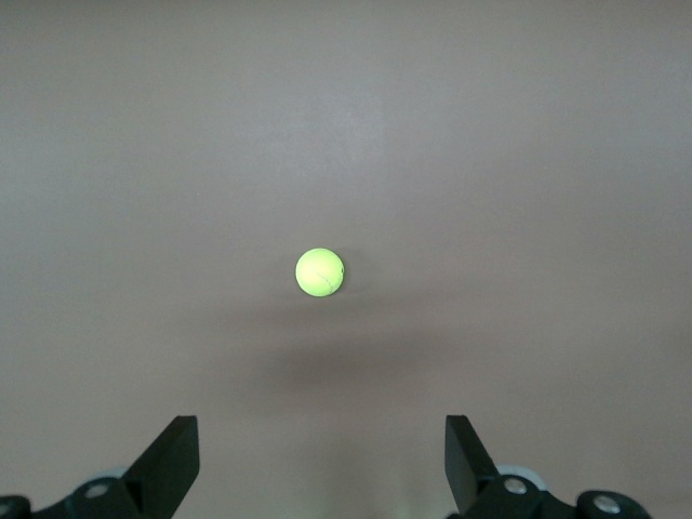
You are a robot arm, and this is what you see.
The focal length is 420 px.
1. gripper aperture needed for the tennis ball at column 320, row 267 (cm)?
Something like 6.3 centimetres.
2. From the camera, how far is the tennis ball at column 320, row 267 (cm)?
Maybe 54.8 centimetres.
